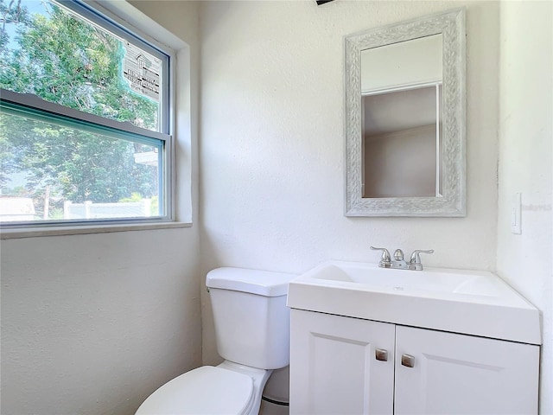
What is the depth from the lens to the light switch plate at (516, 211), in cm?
84.4
